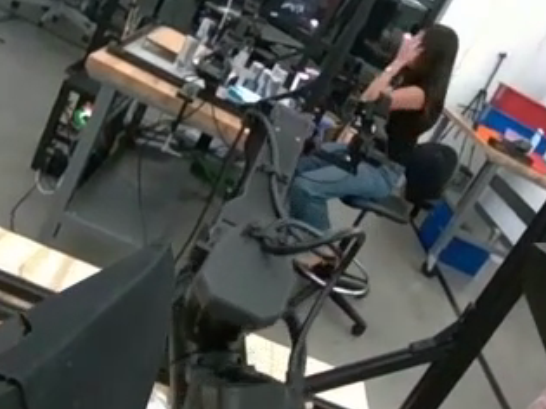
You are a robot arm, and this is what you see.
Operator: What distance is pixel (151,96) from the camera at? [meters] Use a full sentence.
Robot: The range from the camera to pixel (151,96) is 2.11 metres.
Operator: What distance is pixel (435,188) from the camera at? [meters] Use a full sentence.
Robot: The range from the camera to pixel (435,188) is 3.19 metres.
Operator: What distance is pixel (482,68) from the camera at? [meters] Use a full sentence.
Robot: The range from the camera to pixel (482,68) is 4.52 metres.
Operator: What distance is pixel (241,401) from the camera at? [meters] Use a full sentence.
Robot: The range from the camera to pixel (241,401) is 0.37 metres.
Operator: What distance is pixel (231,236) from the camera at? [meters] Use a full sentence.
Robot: The range from the camera to pixel (231,236) is 0.41 metres.
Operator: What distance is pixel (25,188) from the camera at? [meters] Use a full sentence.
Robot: The range from the camera to pixel (25,188) is 2.55 metres.
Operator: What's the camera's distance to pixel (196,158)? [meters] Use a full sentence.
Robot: As far as I can tell, pixel (196,158) is 3.39 metres from the camera.
